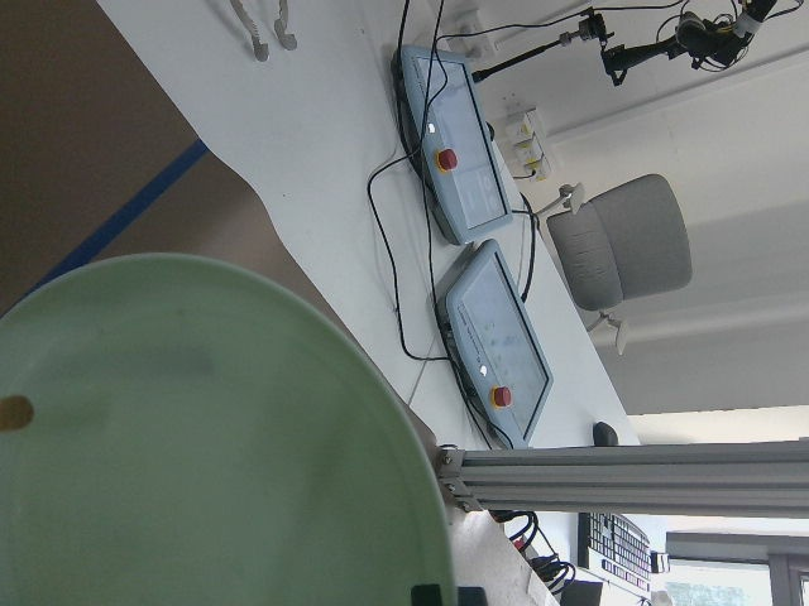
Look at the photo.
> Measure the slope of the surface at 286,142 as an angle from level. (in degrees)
0
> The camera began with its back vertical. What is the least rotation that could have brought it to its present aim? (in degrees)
34
